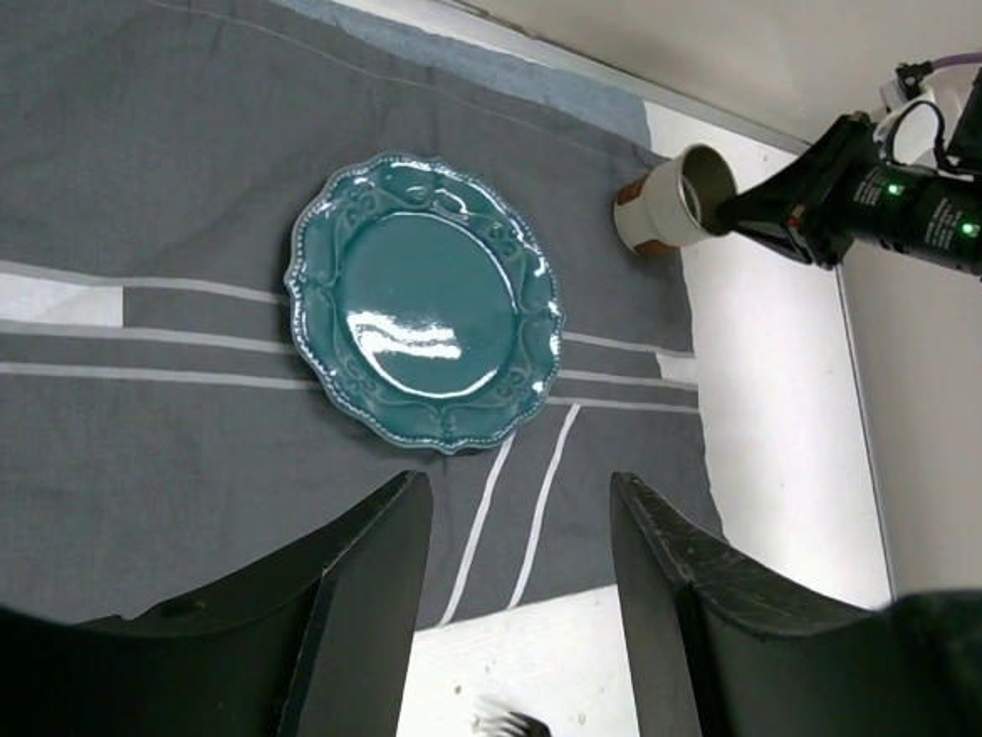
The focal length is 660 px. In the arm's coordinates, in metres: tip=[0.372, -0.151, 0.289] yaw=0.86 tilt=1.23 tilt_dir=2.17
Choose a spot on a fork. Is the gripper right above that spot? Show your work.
Fork: at (521, 731)
Spot straight below the gripper: (249, 542)
Error right in the image ≈ 0.189 m
Error up in the image ≈ -0.122 m
Image right, in the arm's axes = (cos(yaw), sin(yaw)) = (cos(0.86), sin(0.86)) = (0.652, 0.758)
Image up, in the arm's axes = (-sin(yaw), cos(yaw)) = (-0.758, 0.652)
Move = error right × image right + error up × image up = 0.189 × (0.652, 0.758) + (-0.122) × (-0.758, 0.652) = (0.216, 0.064) m
Target = tip + move = (0.372, -0.151) + (0.216, 0.064) = (0.588, -0.087) m
Distance to move = √(0.216² + 0.064²) = 0.225 m
Lined up (within 0.02 m)? 0.225 ≥ 0.02, so no
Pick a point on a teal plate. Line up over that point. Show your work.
Teal plate: at (427, 318)
Spot straight below the gripper: (249, 542)
Error right in the image ≈ 0.098 m
Error up in the image ≈ 0.153 m
Image right, in the arm's axes = (cos(yaw), sin(yaw)) = (cos(0.86), sin(0.86)) = (0.652, 0.758)
Image up, in the arm's axes = (-sin(yaw), cos(yaw)) = (-0.758, 0.652)
Move = error right × image right + error up × image up = 0.098 × (0.652, 0.758) + 0.153 × (-0.758, 0.652) = (-0.052, 0.174) m
Target = tip + move = (0.372, -0.151) + (-0.052, 0.174) = (0.320, 0.023) m
Distance to move = √((-0.052)² + 0.174²) = 0.182 m
Lined up already (within 0.02 m)? 0.182 ≥ 0.02, so no
